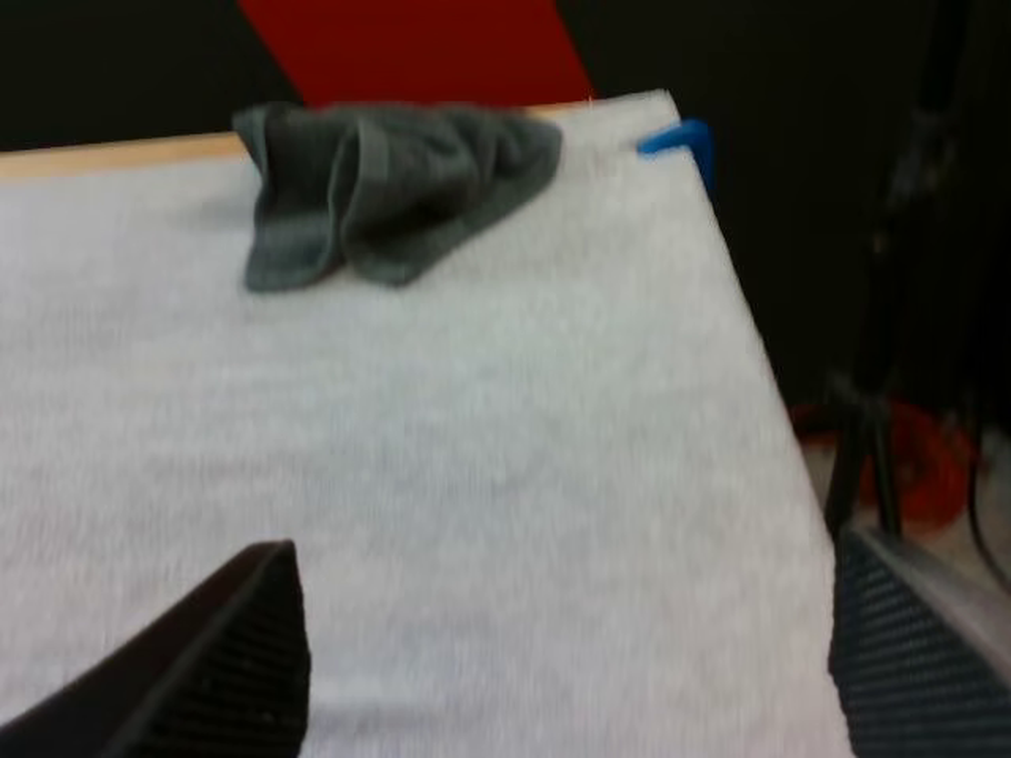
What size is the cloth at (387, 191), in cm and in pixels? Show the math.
Physical span ≈ 19.0 cm
Edges: (260, 198), (547, 183)
Apparent span = √((547 − 260)² + (198 − 183)²) = 287 px
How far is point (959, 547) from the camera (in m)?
1.265
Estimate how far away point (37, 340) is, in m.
0.570
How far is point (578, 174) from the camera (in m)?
0.670
